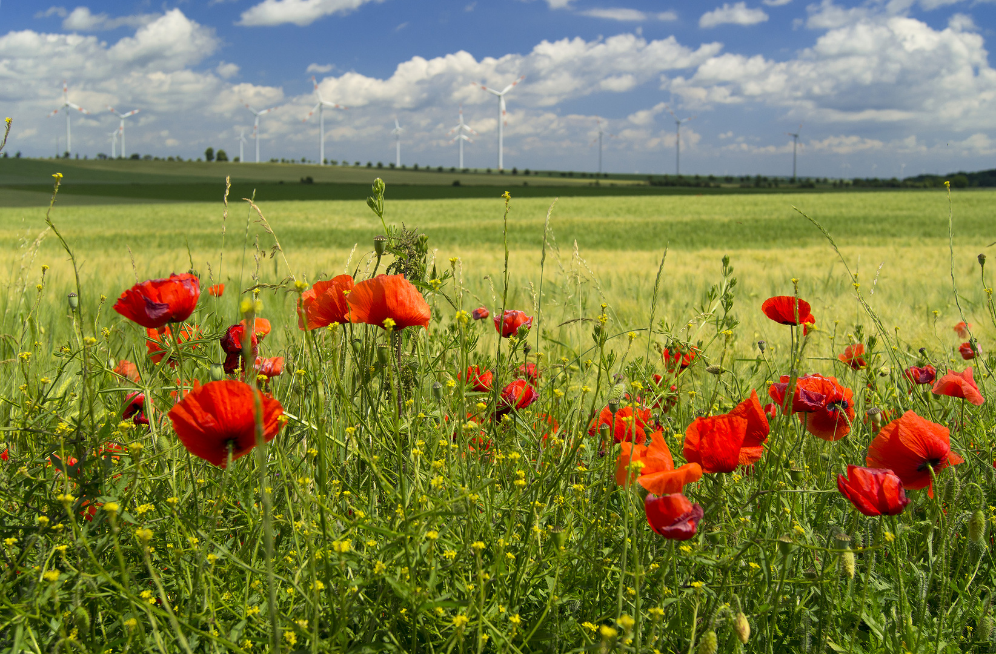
**Which is the closer of the two, point x=911, y=438 or point x=216, y=441?**
point x=216, y=441

**Point x=159, y=297 and point x=215, y=436: which one is nearer to the camera?**
point x=215, y=436

**Estimate depth: the red poppy flower near x=223, y=420.**
about 515mm

